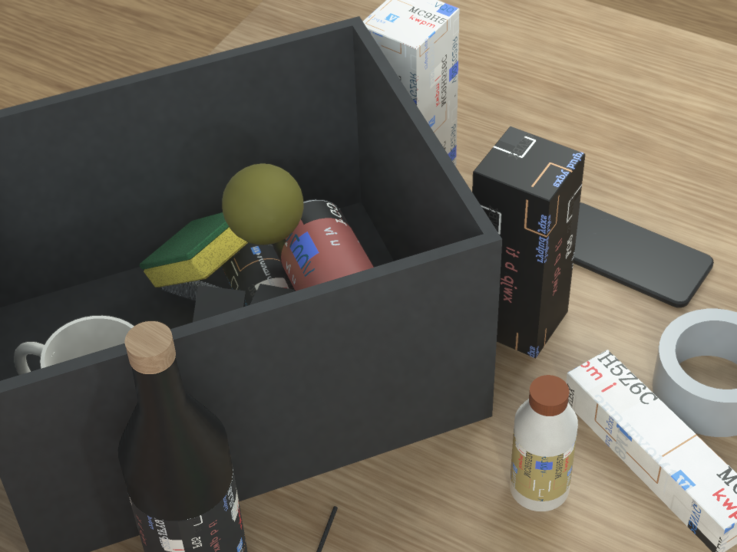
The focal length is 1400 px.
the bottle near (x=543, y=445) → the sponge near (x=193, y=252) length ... 0.33 m
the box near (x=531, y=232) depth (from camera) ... 1.14 m
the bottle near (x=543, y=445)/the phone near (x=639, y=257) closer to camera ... the bottle
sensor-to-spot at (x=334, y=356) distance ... 1.07 m
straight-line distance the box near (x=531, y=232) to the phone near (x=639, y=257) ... 0.22 m
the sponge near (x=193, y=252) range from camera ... 1.17 m
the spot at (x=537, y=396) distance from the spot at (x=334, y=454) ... 0.19 m
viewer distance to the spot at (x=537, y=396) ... 1.06 m
